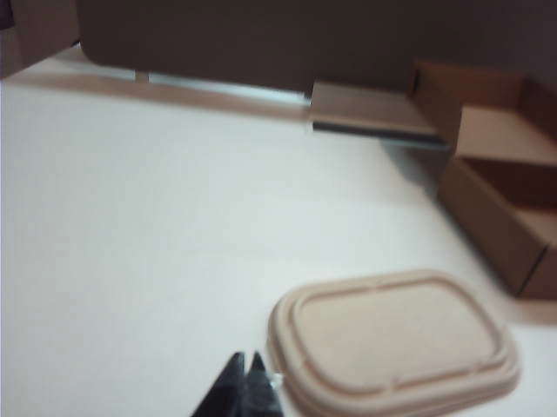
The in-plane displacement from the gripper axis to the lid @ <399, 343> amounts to 90 mm right and 146 mm down.
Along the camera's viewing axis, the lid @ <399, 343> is 288 mm out.
